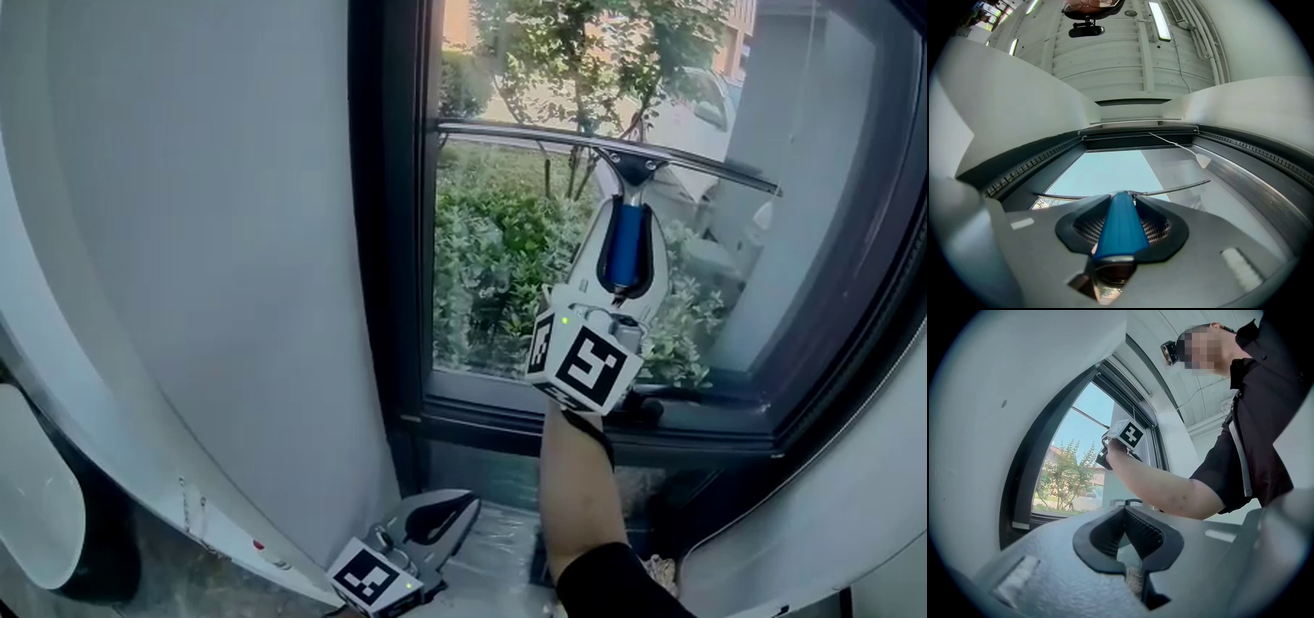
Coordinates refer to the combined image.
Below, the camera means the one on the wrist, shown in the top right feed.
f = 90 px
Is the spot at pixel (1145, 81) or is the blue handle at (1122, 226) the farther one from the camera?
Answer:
The spot at pixel (1145, 81).
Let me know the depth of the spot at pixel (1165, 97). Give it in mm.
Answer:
1133 mm.
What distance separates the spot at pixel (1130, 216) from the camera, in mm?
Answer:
80 mm.
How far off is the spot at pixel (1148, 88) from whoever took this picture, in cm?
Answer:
110.6 cm.
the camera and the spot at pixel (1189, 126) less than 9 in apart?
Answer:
No.
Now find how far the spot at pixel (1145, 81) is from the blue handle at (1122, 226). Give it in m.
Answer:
1.551 m.
